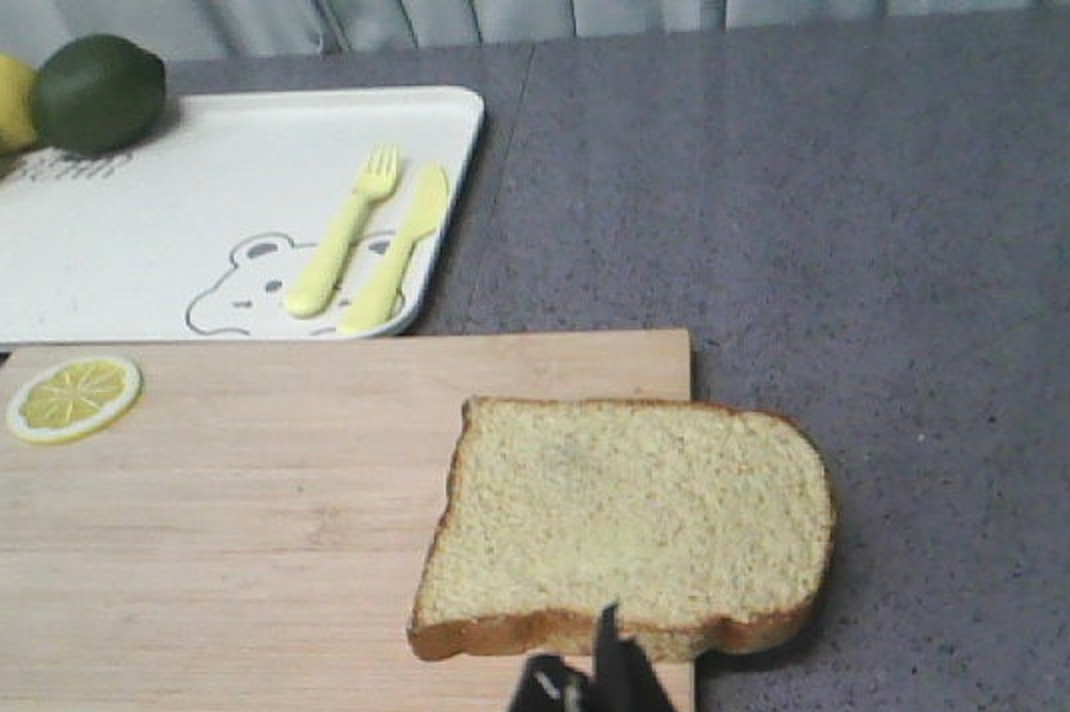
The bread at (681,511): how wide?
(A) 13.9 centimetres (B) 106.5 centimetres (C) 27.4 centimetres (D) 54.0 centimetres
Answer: (A)
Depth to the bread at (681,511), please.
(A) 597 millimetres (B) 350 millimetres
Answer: (B)
